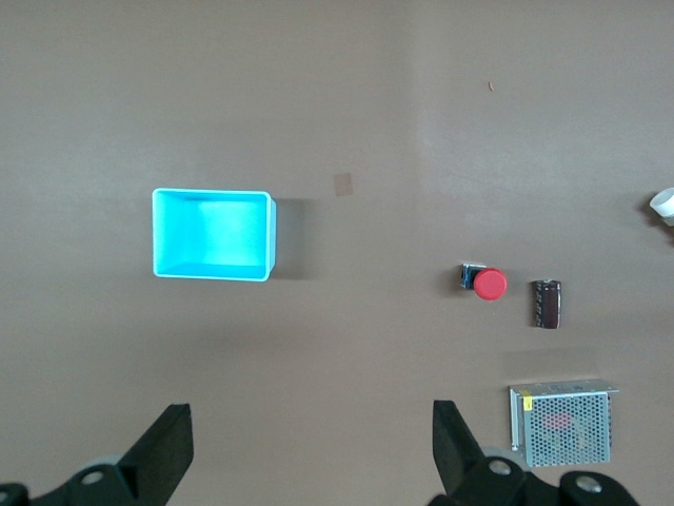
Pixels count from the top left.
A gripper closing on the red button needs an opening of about 1.5 inches.
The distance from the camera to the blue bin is 21.9 inches.
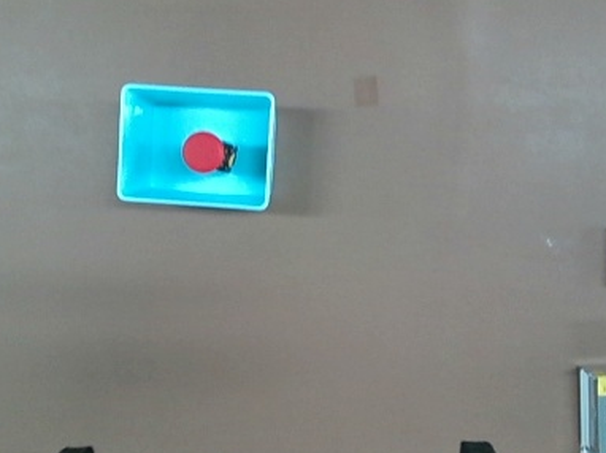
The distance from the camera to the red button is 21.8 inches.
